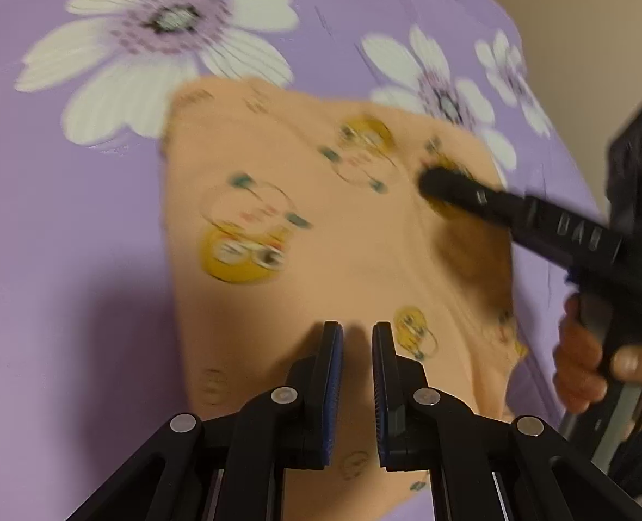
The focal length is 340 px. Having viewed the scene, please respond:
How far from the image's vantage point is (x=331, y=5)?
28.6 cm

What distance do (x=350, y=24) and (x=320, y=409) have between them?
0.356 meters

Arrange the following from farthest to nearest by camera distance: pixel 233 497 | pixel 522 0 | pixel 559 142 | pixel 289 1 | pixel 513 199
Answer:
pixel 522 0 → pixel 559 142 → pixel 289 1 → pixel 513 199 → pixel 233 497

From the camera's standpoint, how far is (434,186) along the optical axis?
0.172m

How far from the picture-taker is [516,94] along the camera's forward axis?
474mm

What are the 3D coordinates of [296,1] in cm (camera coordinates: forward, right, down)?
(26.8, -3.5, -26.2)

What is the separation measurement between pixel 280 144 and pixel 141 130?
0.098m

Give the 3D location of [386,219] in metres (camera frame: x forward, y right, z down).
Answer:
(0.151, 0.030, -0.019)

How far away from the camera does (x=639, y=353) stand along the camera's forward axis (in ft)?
0.349

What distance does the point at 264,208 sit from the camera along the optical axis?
0.145 meters

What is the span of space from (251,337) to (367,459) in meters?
0.069

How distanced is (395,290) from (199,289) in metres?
0.081

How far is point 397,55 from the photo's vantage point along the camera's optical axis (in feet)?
0.999

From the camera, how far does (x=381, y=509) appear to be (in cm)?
12.0

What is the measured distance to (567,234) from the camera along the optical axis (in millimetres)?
111

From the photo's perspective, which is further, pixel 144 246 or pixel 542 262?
pixel 542 262

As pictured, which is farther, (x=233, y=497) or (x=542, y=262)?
(x=542, y=262)

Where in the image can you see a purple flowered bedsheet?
(41, 254)
